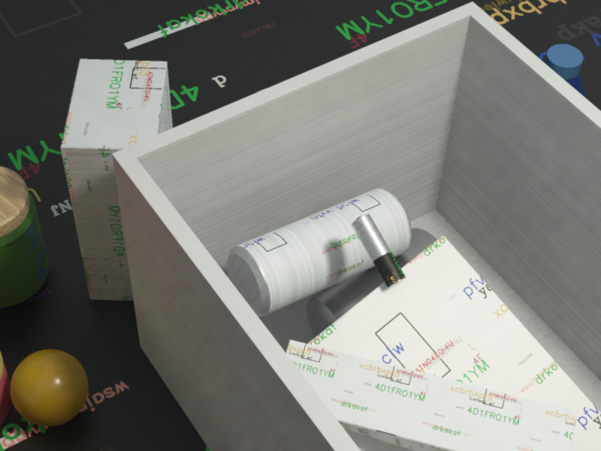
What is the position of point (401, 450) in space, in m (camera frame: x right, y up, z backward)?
(0.065, -0.145, -0.718)

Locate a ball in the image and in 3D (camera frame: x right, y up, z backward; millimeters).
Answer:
[49, 387], at (-181, -116, -803)

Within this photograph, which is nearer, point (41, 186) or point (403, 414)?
point (403, 414)

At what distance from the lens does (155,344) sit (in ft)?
2.765

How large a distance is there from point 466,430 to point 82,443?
305 mm

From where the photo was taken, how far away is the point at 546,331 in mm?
906

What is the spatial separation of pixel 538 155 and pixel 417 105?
4.04 inches

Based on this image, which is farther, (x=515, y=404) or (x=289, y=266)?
(x=289, y=266)

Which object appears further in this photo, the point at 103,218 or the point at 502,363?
the point at 103,218

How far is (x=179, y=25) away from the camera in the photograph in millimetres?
1149

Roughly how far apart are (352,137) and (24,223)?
26.2 centimetres

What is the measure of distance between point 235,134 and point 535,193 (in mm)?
241

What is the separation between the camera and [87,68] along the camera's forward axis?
2.744 ft

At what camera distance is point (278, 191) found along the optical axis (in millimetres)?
835

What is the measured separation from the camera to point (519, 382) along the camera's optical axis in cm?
73.9

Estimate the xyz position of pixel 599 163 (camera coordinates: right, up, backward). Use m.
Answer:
(0.206, 0.043, -0.766)

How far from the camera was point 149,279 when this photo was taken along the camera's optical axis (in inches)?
30.50

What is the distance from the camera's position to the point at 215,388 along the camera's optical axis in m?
0.742
